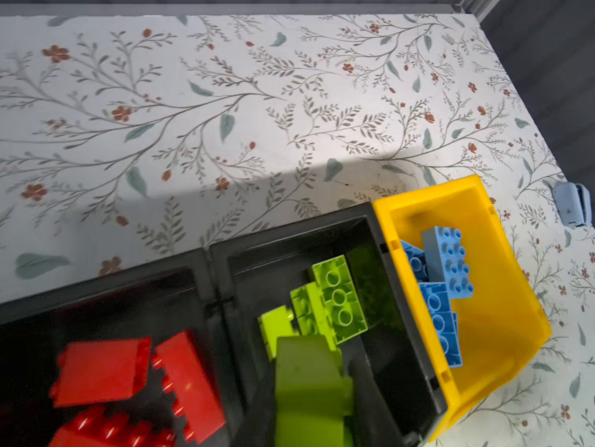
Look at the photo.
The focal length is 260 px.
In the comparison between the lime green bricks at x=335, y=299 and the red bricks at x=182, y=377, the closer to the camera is the red bricks.
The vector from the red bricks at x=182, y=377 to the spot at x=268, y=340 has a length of 2.3 inches.
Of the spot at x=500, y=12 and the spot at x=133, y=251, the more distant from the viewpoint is the spot at x=500, y=12.
